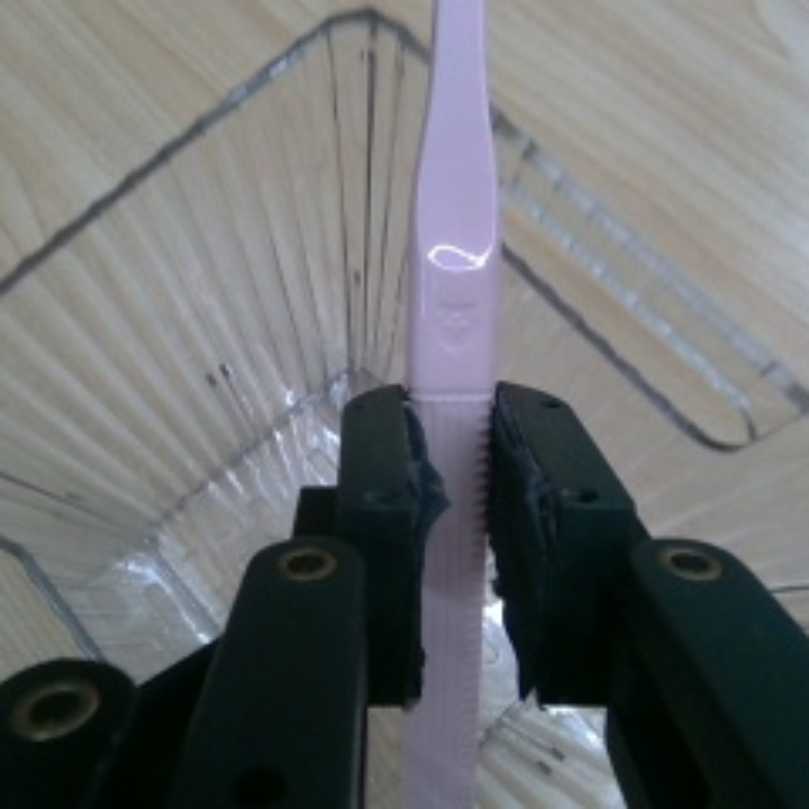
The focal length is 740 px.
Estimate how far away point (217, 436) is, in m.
0.180
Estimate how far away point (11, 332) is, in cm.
10.2
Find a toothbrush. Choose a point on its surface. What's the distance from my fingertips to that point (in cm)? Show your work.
Where the fingertips would meet: at (444, 446), depth ≈ 11.2 cm
Toothbrush: at (453, 267), depth ≈ 9.4 cm
Ahead = object depth − fingertip depth = 9.4 − 11.2 = -1.8 cm
Right of the fingertips ≈ 0.0 cm
Down from the fingertips ≈ -2.4 cm
Total distance = √(ahead² + right² + down²) = √((-1.8)² + 0.0² + (-2.4)²) = 3.0 cm
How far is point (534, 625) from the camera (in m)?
0.080
